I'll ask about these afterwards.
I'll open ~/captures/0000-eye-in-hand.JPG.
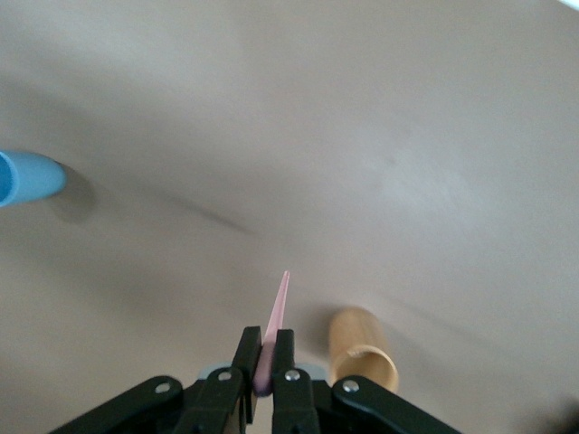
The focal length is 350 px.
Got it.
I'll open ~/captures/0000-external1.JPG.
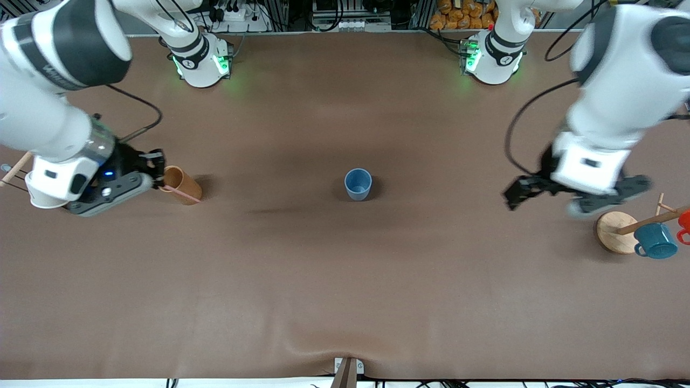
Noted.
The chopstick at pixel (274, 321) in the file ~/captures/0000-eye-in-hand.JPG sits 18.5 cm from the camera.
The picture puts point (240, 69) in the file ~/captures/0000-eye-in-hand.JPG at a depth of 49.9 cm.
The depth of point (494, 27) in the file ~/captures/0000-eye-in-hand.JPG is 45.8 cm.
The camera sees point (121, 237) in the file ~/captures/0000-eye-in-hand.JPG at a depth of 55.6 cm.
